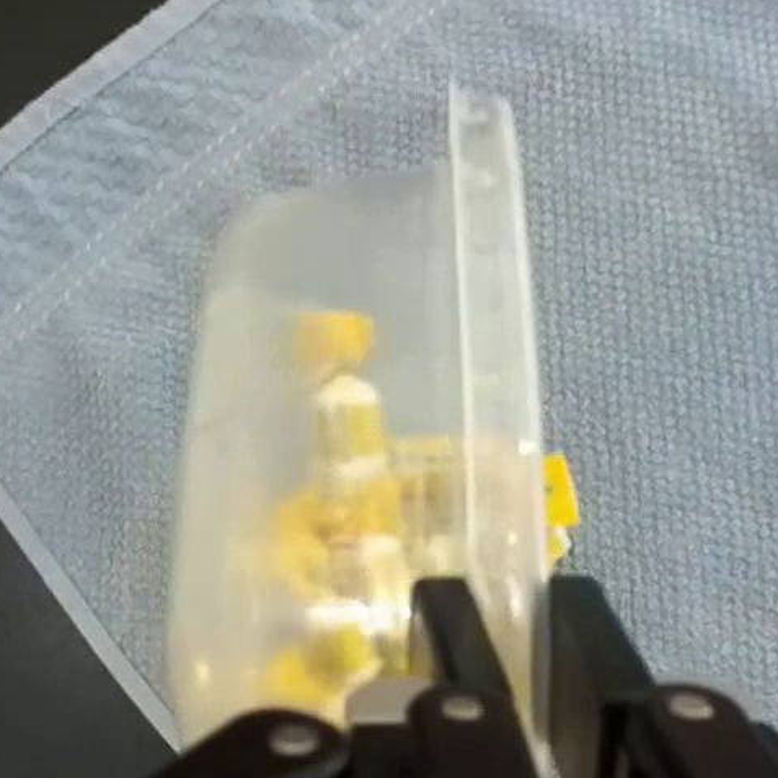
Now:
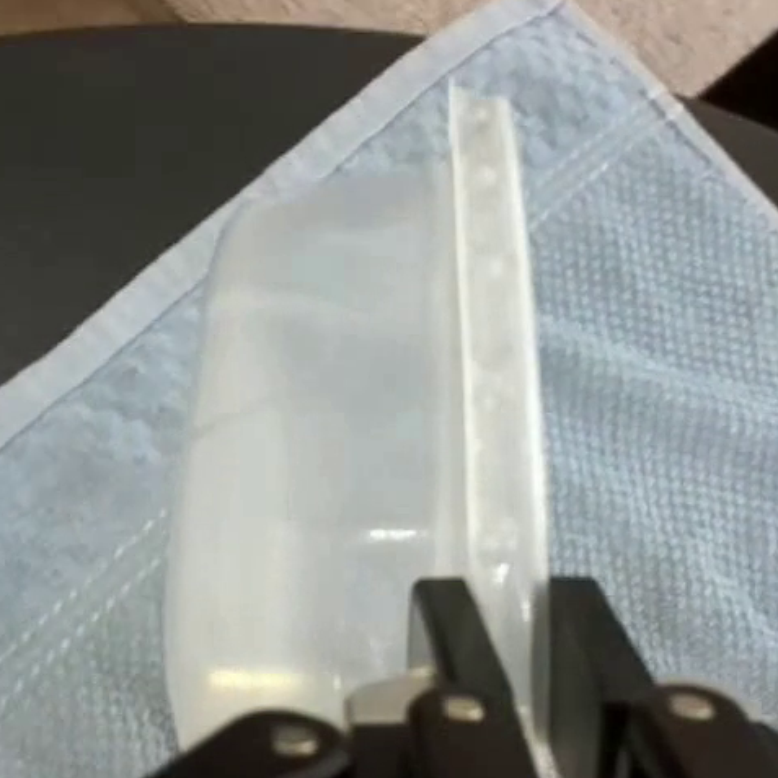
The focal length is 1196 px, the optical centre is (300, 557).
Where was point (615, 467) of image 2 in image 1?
[715, 37]
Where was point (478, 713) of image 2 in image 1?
on the gripper
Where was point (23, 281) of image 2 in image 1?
out of view
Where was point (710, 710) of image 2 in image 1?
on the gripper
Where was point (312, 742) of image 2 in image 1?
on the gripper
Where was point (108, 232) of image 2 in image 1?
out of view
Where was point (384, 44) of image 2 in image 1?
out of view
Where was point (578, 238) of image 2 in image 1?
out of view
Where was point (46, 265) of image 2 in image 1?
out of view
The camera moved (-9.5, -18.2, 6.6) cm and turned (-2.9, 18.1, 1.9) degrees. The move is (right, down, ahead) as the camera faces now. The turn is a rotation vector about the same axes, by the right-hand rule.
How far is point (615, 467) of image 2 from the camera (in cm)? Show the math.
Match in image 1: (715, 37)
Lens distortion: small
Corrected for the turn = (715, 37) rotated by (2.9, -18.1, -1.9) degrees = (309, -13)
Shift in y = -13 - 467 = -480 px
Pixels from centre = -13 - 557 = -570 px
Depth = (focal length * move down - pixels from centre * move ahead) / shift = (1196 * (-18.2) - (-570) * 6.6) / (-480) = (-21767.2 - (-3762)) / (-480) = -18005.2 / (-480) = 37.5 cm
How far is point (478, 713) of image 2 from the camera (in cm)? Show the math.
Match in image 1: it moves with the camera, so can't triangulate
Depth: about 12.7 cm
